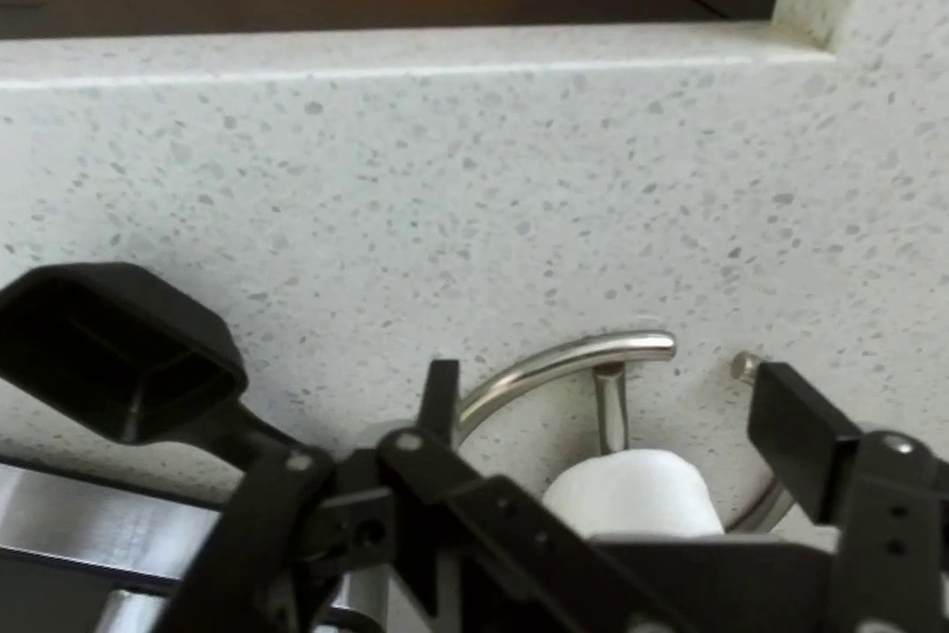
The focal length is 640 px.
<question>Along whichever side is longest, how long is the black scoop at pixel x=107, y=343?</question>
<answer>7.4 centimeters.</answer>
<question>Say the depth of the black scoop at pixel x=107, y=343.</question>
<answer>17.4 centimeters.</answer>
